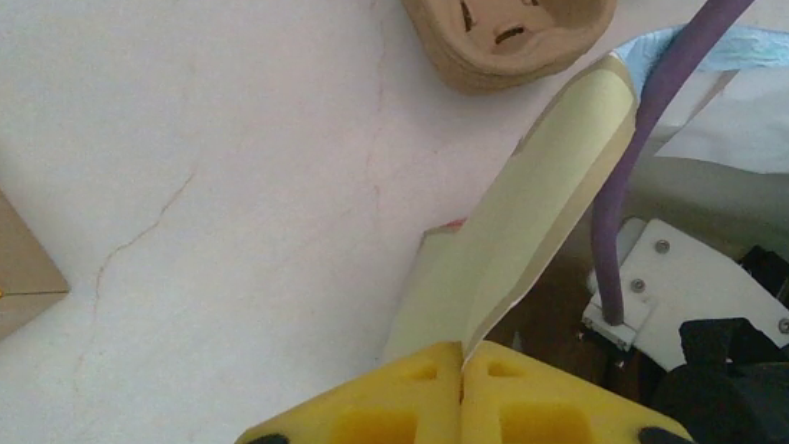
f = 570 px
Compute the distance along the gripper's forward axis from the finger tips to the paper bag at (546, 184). around 1.6 cm
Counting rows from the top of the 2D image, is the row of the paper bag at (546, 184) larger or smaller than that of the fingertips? smaller
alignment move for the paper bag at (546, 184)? right: 1.4 cm / up: 2.7 cm
